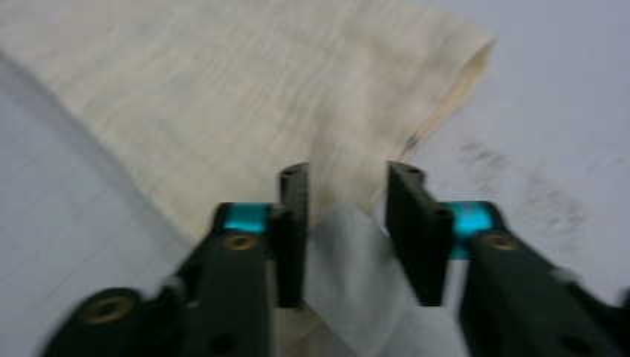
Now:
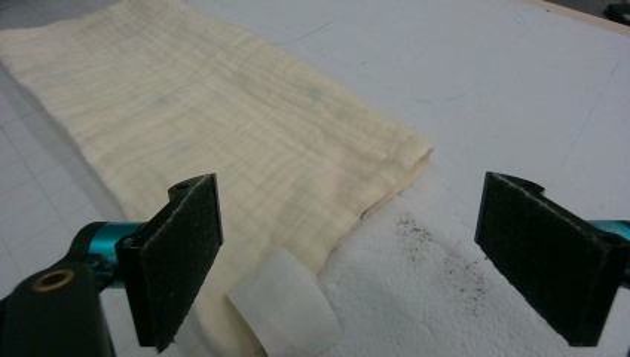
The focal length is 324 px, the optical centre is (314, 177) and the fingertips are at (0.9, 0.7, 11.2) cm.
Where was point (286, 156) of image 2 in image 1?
[302, 75]
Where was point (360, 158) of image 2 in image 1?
[395, 59]
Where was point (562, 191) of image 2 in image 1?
out of view
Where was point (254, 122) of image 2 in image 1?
[258, 36]
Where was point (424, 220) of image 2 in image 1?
[494, 142]
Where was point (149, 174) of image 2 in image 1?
[147, 122]
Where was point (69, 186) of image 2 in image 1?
[54, 146]
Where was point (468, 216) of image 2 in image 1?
[549, 131]
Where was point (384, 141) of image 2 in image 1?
[425, 32]
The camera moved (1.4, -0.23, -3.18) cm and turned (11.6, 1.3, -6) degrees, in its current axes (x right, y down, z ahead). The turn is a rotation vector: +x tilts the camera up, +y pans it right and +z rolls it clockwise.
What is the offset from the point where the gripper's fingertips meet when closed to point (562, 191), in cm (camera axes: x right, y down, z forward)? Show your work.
In image 1: out of view, so can't triangulate
Depth by eye ≈ 17.5 cm
Right of the camera = (x − centre x) × depth / focal length = (562 − 314) × 17.5 / 324 = 13.4 cm
Down from the camera = (y − centre y) × depth / focal length = (191 − 177) × 17.5 / 324 = 0.8 cm
From the fingertips = (right, down, depth) − fingertips = (13.4, 0.8, 17.5) − (0.9, 0.7, 11.2) = (12.5, 0.1, 6.3) cm
Would closing now pinch that exact spot? no
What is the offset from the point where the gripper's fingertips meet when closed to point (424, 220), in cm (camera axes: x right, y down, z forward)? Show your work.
In image 1: (494, 142)
Lens distortion: small
With the camera's turn undone = (494, 142) rotated by (-11.6, -1.3, 6) degrees = (484, 226)
Disparity in x = 484 − 424 = 60 px
Pixels from centre = 484 − 314 = 170 px
Depth = (focal length × move right − pixels from centre × move ahead) / disparity = (324 × 1.4 − 170 × (-3.18)) / 60 = (453.6 − (-540.6)) / 60 = 994.2 / 60 = 16.6 cm
Right of the camera = (x − centre x) × depth / focal length = (424 − 314) × 16.6 / 324 = 5.6 cm
Down from the camera = (y − centre y) × depth / focal length = (220 − 177) × 16.6 / 324 = 2.2 cm
From the fingertips = (right, down, depth) − fingertips = (5.6, 2.2, 16.6) − (0.9, 0.7, 11.2) = (4.7, 1.5, 5.4) cm
Would closing now pinch that exact spot? no
